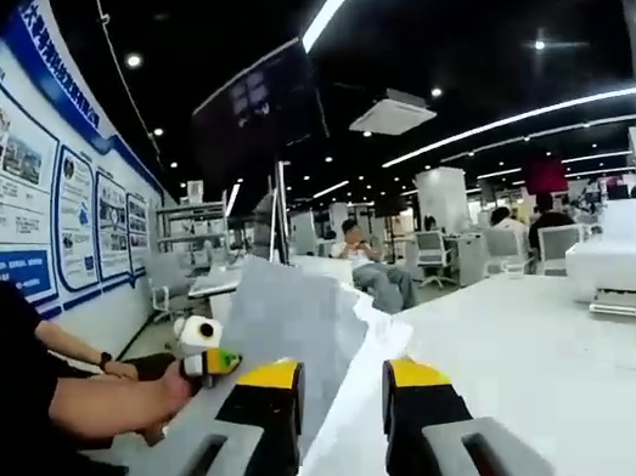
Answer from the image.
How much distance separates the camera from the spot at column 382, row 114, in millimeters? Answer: I'd estimate 2940 mm.
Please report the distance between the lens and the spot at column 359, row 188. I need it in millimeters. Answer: Depth: 5035 mm.
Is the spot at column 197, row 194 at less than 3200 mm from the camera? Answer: no
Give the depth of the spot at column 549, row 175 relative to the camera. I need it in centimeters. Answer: 188.7 cm from the camera.
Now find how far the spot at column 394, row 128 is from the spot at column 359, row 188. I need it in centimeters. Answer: 183.3 cm or so.
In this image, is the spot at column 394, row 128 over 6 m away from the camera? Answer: no
